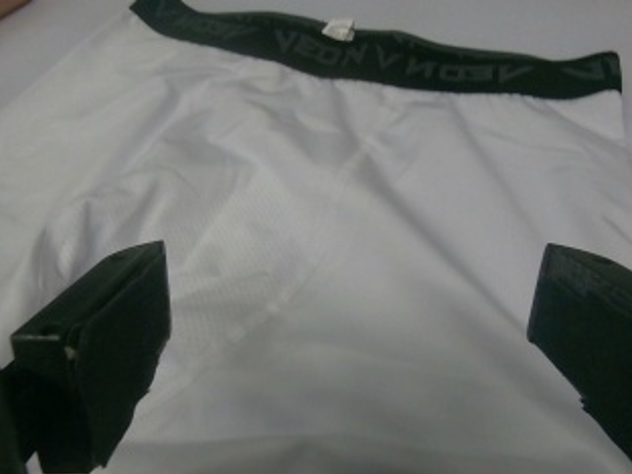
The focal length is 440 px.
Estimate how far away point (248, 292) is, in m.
0.182
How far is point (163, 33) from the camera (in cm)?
34.6
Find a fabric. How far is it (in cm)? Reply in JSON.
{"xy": [353, 274], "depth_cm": 18.1}
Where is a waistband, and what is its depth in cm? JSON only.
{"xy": [404, 55], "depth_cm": 27.3}
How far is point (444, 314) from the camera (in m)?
0.167
